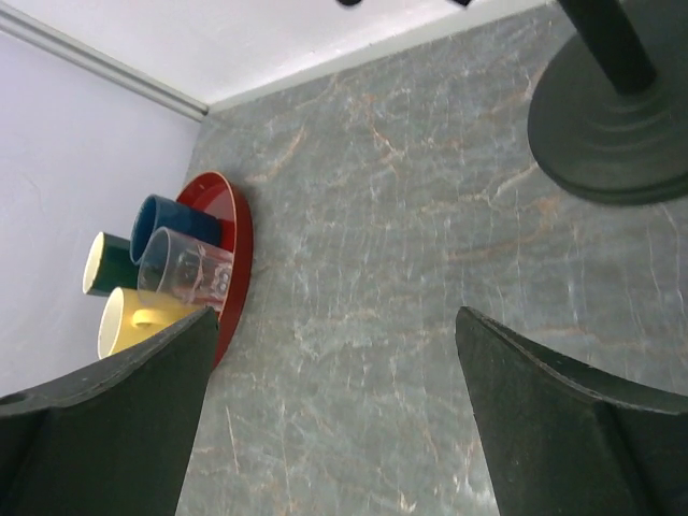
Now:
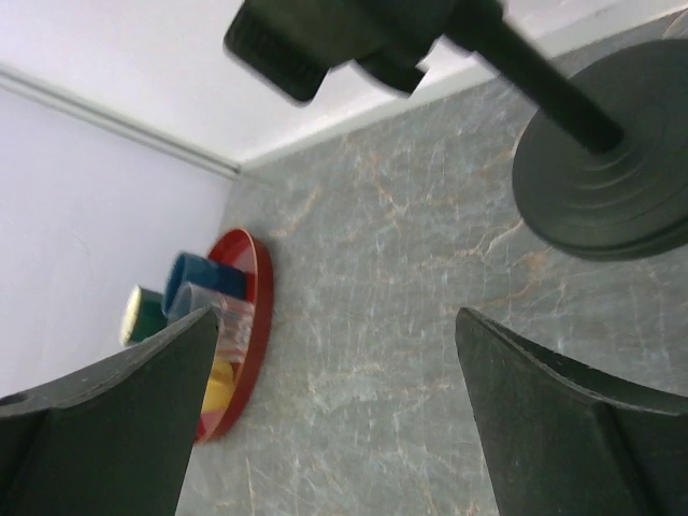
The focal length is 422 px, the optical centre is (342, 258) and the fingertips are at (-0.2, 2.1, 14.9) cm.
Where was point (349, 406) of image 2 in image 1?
[341, 353]
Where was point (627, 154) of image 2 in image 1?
[659, 95]
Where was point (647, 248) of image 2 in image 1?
[670, 192]
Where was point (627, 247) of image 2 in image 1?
[649, 191]
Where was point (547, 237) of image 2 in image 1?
[564, 180]
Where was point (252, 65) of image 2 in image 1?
out of view
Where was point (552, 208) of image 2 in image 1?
[571, 150]
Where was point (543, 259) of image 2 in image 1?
[555, 204]
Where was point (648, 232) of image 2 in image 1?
[673, 176]
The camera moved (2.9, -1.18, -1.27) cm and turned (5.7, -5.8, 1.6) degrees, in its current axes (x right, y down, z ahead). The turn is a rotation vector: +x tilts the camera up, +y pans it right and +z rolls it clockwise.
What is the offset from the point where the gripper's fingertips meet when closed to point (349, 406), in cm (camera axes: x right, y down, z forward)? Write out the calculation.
In image 1: (341, 353)
Lens distortion: small
Corrected for the turn = (341, 353) rotated by (-5.7, 5.8, -1.6) degrees = (388, 398)
Shift in x = 388 - 349 = 39 px
Pixels from centre = 388 - 342 = 46 px
Depth = (focal length * move right - pixels from centre * move ahead) / shift = (422 * 2.9 - 46 * (-1.27)) / 39 = (1223.8 - (-58.42)) / 39 = 1282.22 / 39 = 32.9 cm
Right of the camera = (x - centre x) * depth / focal length = (349 - 342) * 32.9 / 422 = 0.5 cm
Down from the camera = (y - centre y) * depth / focal length = (406 - 258) * 32.9 / 422 = 11.5 cm
Offset = (right, down, depth) - fingertips = (0.5, 11.5, 32.9) - (-0.2, 2.1, 14.9) = (0.7, 9.4, 18.0) cm
Would the fingertips close on that exact spot? no
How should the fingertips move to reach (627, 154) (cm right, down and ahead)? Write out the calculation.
In image 1: (659, 95)
Lens distortion: small
Corrected for the turn = (659, 95) rotated by (-5.7, 5.8, -1.6) degrees = (714, 120)
Shift in x = 714 - 627 = 87 px
Pixels from centre = 714 - 342 = 372 px
Depth = (focal length * move right - pixels from centre * move ahead) / shift = (422 * 2.9 - 372 * (-1.27)) / 87 = (1223.8 - (-472.44)) / 87 = 1696.24 / 87 = 19.5 cm
Right of the camera: about 13.4 cm
Down from the camera: about -4.9 cm
Offset = (right, down, depth) - fingertips = (13.4, -4.9, 19.5) - (-0.2, 2.1, 14.9) = (13.6, -7.0, 4.6) cm
Would the fingertips close on that exact spot? no
